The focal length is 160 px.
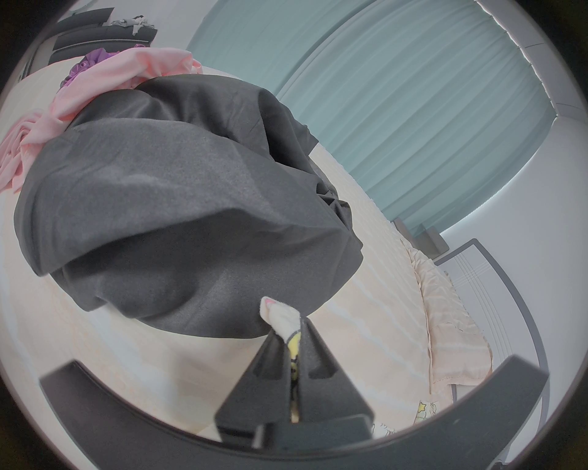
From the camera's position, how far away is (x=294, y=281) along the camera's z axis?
8.0 centimetres

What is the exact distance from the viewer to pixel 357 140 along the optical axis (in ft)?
3.32

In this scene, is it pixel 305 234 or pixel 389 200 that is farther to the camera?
pixel 389 200

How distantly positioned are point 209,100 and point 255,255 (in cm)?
13.0

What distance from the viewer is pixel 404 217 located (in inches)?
47.49

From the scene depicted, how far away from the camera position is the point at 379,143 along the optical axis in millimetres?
963

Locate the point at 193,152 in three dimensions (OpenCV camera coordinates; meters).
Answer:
(-0.039, -0.032, 0.051)

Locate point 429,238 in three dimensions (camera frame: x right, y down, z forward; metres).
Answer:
(1.147, 0.030, 1.083)

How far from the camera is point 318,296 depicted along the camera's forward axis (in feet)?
0.31

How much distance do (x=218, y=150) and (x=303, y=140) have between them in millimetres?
249

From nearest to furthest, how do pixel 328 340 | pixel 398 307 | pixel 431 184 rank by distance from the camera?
1. pixel 328 340
2. pixel 398 307
3. pixel 431 184

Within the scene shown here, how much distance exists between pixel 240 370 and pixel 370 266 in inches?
12.21

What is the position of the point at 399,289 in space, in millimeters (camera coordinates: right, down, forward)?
(290, 151, 369)

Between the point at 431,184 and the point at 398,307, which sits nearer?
the point at 398,307

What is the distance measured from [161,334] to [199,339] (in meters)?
0.03

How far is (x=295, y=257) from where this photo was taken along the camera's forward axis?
0.236 feet

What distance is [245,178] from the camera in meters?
0.06

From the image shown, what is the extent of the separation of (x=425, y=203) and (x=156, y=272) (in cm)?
156.3

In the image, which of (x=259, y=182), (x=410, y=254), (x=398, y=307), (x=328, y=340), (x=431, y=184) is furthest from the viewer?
(x=431, y=184)

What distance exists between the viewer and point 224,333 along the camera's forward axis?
0.08 m

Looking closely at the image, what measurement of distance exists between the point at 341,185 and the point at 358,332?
0.48 metres

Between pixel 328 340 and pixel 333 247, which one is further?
pixel 328 340

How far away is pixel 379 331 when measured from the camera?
0.681ft
